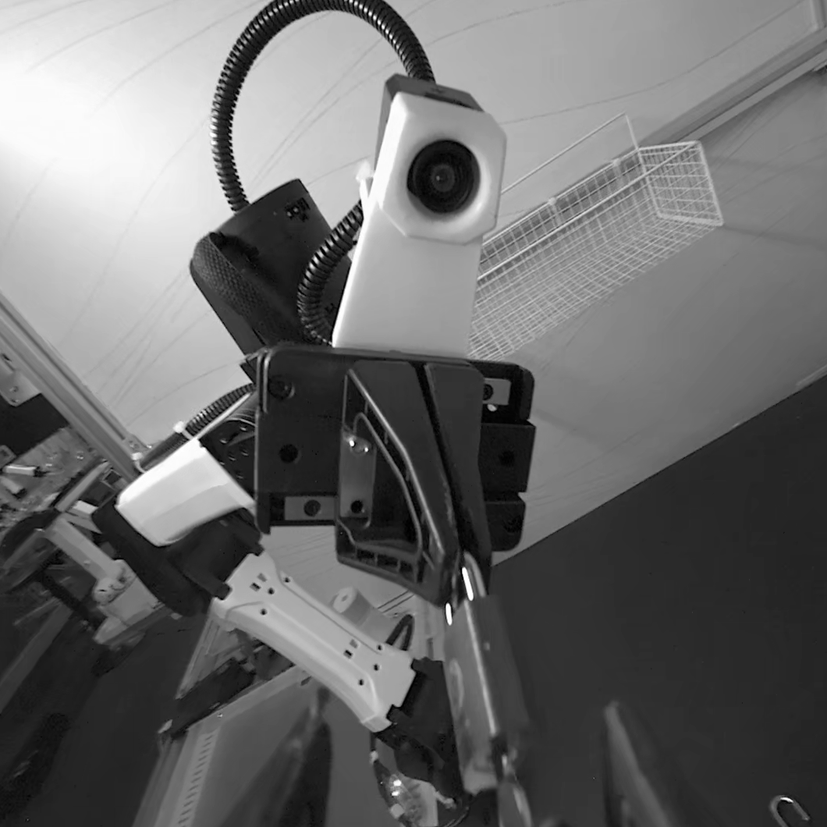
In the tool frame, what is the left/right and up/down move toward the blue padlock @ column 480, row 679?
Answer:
Right by 0.1 in, up by 0.3 in
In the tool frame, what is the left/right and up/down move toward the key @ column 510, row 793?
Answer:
Right by 0.3 in, down by 0.1 in
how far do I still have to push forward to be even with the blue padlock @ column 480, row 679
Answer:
0.2 in
